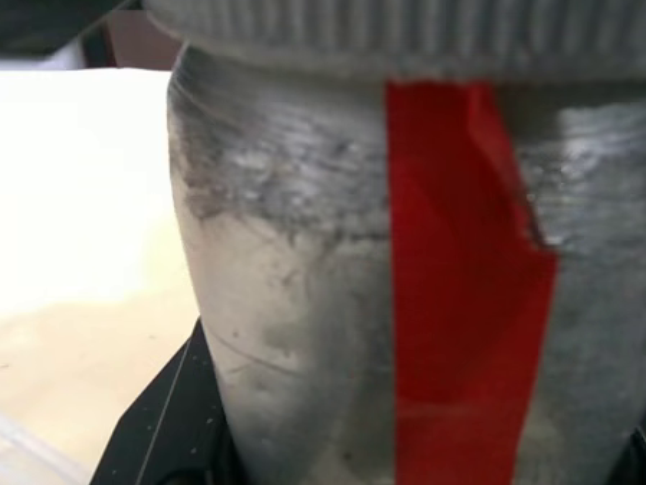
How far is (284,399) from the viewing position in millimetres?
53

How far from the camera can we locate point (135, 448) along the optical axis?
0.061 m

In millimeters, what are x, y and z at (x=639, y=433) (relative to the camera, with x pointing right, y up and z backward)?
(34, -20, -57)

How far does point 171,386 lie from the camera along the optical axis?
6.9 cm

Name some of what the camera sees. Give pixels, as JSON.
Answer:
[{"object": "jar", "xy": [383, 351]}]

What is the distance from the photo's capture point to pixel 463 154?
4.7 centimetres

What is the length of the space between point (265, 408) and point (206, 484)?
11mm

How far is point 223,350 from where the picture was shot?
56 mm

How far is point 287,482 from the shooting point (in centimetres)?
5.8

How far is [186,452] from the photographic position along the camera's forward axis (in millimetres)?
59

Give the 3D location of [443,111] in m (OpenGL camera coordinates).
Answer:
(0.010, 0.011, -0.046)

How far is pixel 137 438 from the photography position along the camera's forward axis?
62mm
